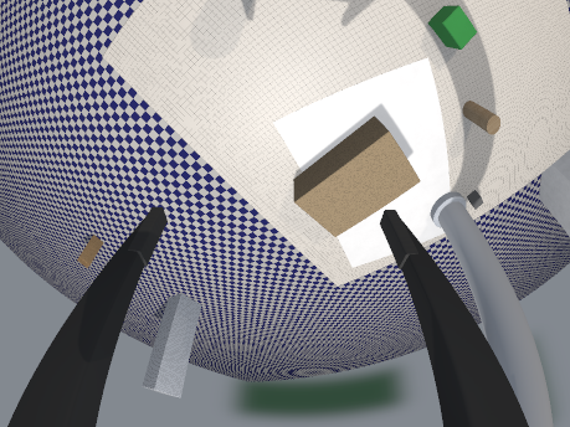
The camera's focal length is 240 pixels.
Am I, at my fingertips, closer than 20 cm to the cylinder?
Answer:
No
left/right distance from the fingertips to the box at column 354, row 179
In cm, please. Positive means right.
Answer:
11.9
Forward gap along the approach axis between gripper tips and the box at column 354, row 179? In cm, please.
Answer:
21.0
How far must the arm move sideways so the gripper is aligned with the block at column 452, row 26? In cm, please. Positive means right.
Answer:
24.1
Is the spot at column 271, row 143 less than 50 cm away from the gripper tips or not?
Answer:
Yes
The spot at column 332, row 20: left or right of the hand?
Answer:
right
How much reach is still needed along the approach axis to get level with the block at column 452, row 26? In cm, please.
Answer:
22.2
